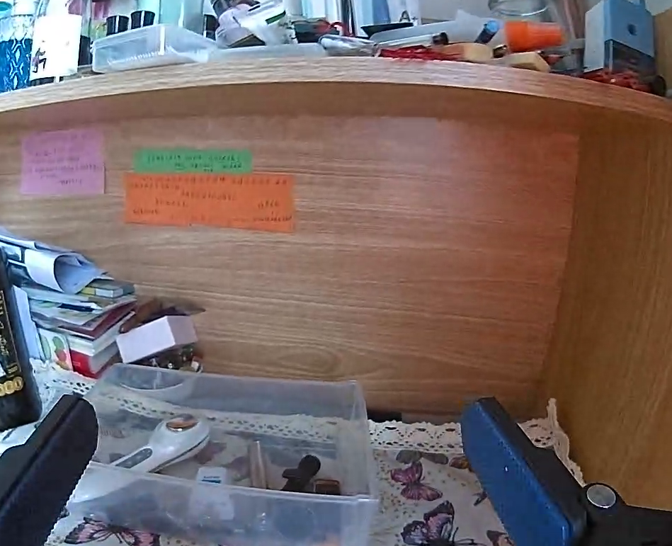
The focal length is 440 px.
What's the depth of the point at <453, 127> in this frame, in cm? 43 cm
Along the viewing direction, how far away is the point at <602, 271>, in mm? 366 mm
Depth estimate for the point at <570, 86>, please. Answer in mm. 214 mm
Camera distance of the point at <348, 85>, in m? 0.24 m
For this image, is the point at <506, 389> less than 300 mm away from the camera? no
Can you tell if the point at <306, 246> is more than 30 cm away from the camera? yes
